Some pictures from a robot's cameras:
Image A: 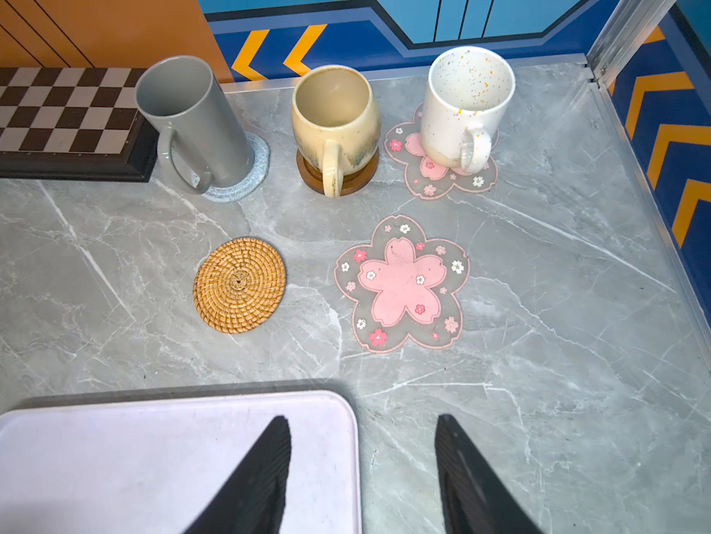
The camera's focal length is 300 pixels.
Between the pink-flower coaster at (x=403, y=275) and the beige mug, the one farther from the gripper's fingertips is the beige mug.
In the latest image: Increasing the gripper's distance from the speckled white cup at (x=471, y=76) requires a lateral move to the left.
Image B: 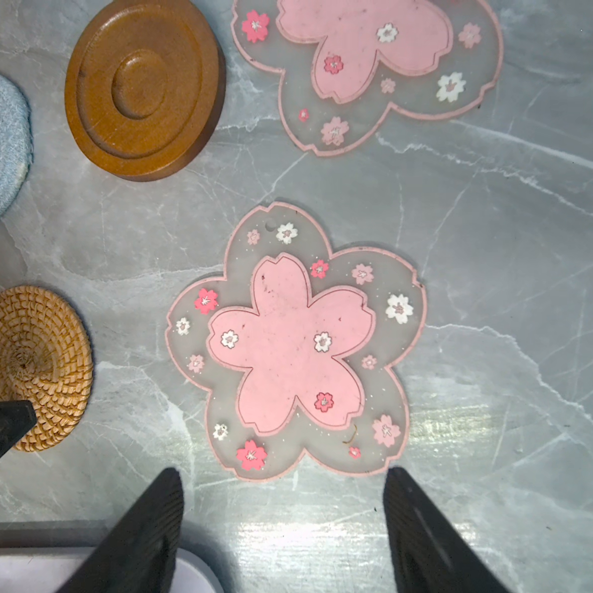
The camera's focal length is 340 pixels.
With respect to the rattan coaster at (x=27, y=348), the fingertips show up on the right side of the frame.
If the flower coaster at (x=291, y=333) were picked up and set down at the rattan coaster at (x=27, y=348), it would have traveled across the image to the left.
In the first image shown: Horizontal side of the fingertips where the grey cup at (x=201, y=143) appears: left
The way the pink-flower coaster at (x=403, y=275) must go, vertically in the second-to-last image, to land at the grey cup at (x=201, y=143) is up.
